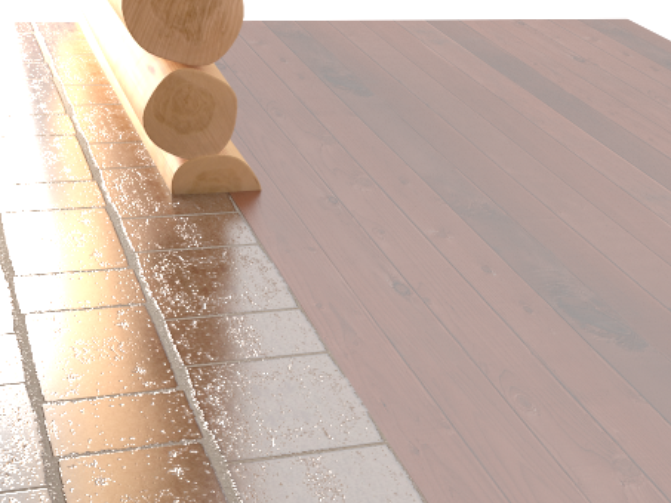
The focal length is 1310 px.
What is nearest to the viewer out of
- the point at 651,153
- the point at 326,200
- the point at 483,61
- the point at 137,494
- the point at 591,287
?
the point at 137,494

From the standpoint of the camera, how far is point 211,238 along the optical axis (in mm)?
4501

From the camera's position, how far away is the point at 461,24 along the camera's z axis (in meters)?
7.65

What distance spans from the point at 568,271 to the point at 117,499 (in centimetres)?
192

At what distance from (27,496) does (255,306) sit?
3.78 ft

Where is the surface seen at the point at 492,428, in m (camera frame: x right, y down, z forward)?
(0.41, 0.46, 3.38)

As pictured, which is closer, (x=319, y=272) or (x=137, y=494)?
(x=137, y=494)

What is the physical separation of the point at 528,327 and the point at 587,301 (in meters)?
0.31

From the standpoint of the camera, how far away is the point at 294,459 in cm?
321

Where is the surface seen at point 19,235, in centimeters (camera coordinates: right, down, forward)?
(-102, -4, 445)

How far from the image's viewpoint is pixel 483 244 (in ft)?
15.0

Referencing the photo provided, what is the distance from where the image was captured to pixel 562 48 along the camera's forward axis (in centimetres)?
727

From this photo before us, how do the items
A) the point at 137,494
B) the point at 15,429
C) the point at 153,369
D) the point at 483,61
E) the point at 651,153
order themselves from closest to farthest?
the point at 137,494 < the point at 15,429 < the point at 153,369 < the point at 651,153 < the point at 483,61

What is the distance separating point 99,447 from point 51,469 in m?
0.14

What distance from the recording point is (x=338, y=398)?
138 inches

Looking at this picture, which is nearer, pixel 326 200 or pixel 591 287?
pixel 591 287

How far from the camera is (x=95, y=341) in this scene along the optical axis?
3767 millimetres

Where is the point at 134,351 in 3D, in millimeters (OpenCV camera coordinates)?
(-556, 280, 3716)

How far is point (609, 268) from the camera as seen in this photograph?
4411 millimetres

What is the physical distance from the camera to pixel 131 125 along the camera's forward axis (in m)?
5.60

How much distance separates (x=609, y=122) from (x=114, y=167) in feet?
7.51

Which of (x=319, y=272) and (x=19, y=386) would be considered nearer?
(x=19, y=386)

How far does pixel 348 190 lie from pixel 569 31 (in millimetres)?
3125
